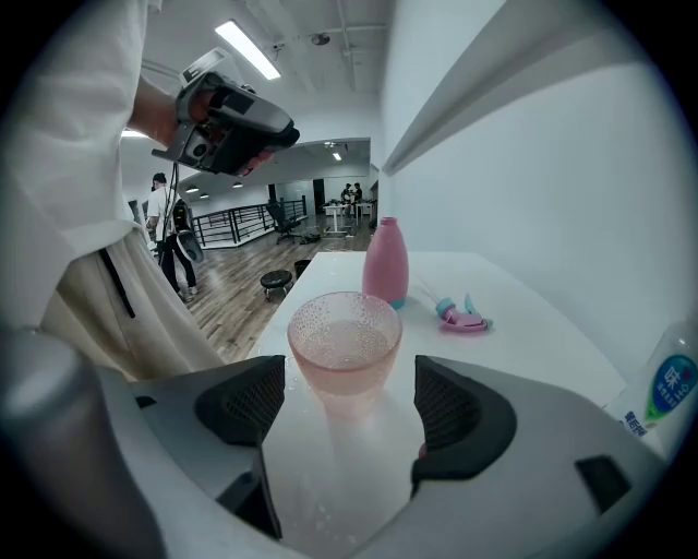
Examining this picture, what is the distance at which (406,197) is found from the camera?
177.4 cm

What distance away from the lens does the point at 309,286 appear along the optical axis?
37.2cm

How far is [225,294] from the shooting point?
6.060 feet

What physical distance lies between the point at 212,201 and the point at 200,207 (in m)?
0.52

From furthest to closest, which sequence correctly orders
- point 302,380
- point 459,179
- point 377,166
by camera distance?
point 377,166, point 459,179, point 302,380

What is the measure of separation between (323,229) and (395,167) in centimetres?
271.8

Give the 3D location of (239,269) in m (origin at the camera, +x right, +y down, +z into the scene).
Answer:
(-1.816, -0.152, 2.559)

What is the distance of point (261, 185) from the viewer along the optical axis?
409.8cm

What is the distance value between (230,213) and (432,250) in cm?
467.2

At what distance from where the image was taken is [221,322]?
54.08 inches

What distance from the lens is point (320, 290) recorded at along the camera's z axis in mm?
354

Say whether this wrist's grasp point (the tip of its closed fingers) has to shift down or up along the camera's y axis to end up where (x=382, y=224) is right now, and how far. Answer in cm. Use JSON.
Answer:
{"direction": "up", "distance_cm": 13.8}

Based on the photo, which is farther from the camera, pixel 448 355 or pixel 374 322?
pixel 448 355

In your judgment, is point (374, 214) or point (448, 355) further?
point (374, 214)

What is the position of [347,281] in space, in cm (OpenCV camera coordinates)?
(0.5, 0.8, 39.1)

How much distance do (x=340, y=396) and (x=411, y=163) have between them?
6.562 feet

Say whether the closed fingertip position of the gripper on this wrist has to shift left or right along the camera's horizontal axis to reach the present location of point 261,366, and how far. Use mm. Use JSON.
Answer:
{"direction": "left", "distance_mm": 34}

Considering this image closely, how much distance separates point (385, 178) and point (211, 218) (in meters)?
4.67

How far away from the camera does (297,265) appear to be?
6.417ft

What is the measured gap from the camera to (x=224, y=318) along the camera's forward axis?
143.4 cm

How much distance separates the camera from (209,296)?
179.6 cm

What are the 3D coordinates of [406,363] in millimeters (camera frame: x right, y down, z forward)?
(76, 107, 188)

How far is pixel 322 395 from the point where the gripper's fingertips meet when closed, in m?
0.04

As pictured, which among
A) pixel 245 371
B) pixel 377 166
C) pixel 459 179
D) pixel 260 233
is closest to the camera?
pixel 245 371

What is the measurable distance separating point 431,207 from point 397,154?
111.9 centimetres

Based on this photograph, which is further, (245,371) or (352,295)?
(352,295)

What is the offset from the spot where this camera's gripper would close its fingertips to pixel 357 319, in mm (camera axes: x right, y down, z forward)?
(18, -16, 38)
